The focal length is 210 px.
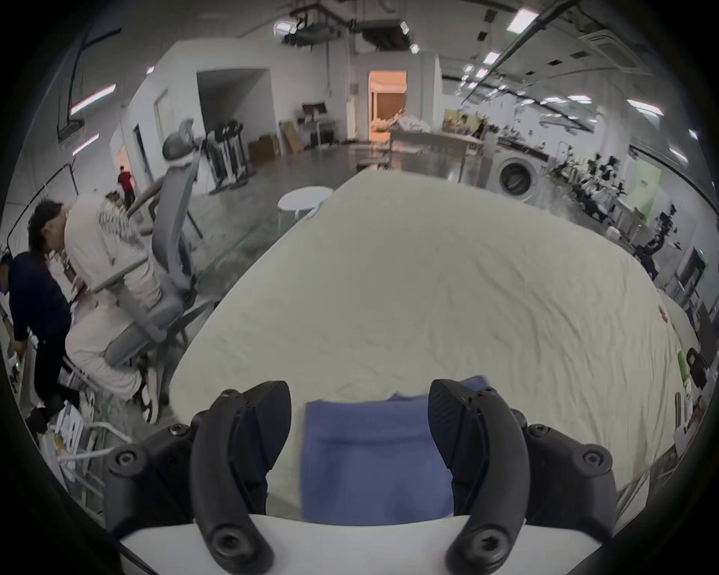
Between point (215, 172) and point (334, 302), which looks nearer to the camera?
point (334, 302)

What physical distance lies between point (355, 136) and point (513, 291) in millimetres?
6933

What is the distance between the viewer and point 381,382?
0.864ft

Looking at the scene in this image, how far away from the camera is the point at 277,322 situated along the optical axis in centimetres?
32.8

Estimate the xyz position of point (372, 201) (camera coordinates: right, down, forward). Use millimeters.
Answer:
(39, -286, 660)

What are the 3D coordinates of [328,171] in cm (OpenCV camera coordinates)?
(-48.3, -181.4, 295.5)

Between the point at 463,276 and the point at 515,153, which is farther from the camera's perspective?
the point at 515,153

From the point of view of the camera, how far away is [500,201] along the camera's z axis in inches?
29.29

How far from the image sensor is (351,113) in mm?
4867

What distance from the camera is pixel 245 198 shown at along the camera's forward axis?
2372 mm

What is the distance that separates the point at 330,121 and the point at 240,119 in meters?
2.386

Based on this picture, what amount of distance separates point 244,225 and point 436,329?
204.4cm

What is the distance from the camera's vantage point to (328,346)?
0.302 m

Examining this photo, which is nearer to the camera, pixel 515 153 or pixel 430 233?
pixel 430 233

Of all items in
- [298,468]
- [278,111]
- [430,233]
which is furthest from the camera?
[278,111]

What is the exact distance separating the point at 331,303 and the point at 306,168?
3602 mm

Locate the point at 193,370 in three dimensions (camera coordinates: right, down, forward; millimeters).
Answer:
(-267, 132, 255)

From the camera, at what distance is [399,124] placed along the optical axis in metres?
1.555

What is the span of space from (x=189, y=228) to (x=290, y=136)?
3.591 metres

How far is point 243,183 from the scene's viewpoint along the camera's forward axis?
2.819 metres

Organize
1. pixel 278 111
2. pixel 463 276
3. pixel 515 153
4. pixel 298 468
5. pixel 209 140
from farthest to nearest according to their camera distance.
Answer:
pixel 278 111 → pixel 209 140 → pixel 515 153 → pixel 463 276 → pixel 298 468

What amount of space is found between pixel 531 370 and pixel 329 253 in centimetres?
45.7

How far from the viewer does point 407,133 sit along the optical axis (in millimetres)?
1559
